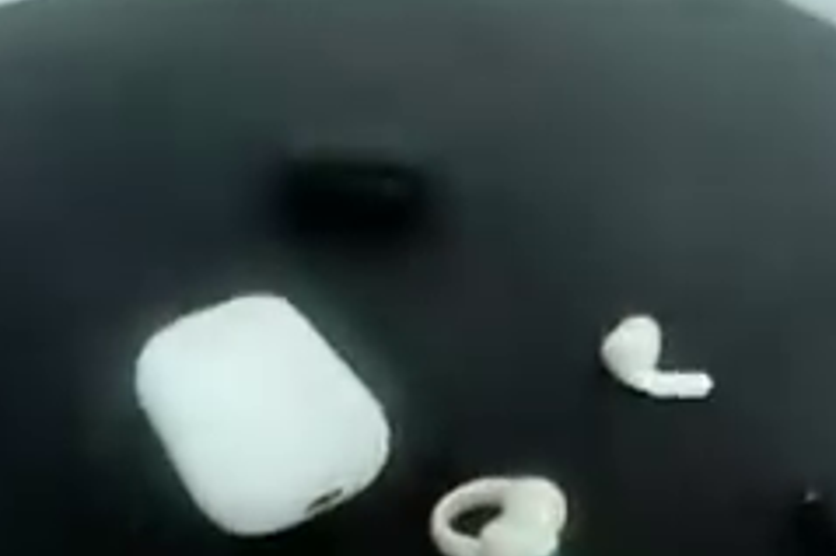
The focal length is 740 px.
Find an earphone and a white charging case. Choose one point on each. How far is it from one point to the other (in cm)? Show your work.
Earphone: at (512, 554), depth ≈ 14.3 cm
White charging case: at (271, 431), depth ≈ 14.9 cm
Difference in the image plane ≈ 5.5 cm
Depth difference = 14.9 − 14.3 = 0.6 cm
Distance = √(difference in the image plane² + depth difference²) = √(5.5² + 0.6²) = 5.5 cm
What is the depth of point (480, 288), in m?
0.22
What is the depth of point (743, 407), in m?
0.20
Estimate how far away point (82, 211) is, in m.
0.22
